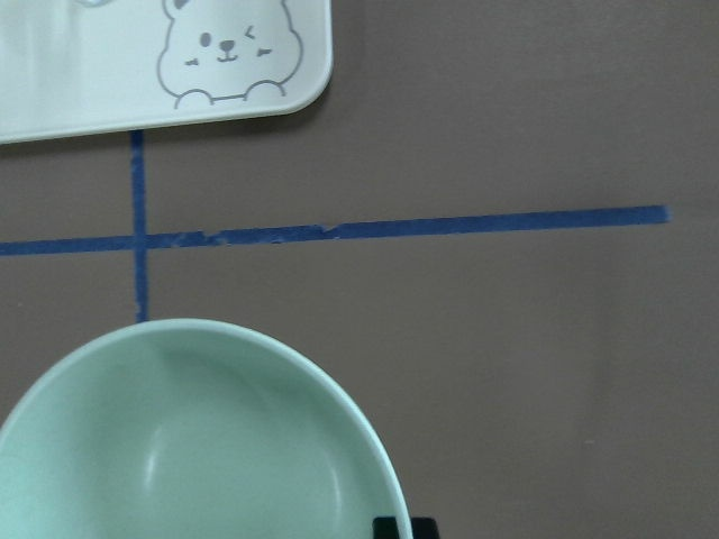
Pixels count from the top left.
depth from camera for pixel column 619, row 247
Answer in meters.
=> 0.286 m
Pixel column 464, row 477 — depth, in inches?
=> 11.8 in
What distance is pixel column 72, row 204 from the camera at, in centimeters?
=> 36.4 cm
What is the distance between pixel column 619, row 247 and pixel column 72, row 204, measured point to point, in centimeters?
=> 35.5 cm
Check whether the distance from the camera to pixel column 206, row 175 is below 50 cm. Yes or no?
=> Yes
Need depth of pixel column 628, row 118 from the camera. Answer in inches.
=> 11.3 in
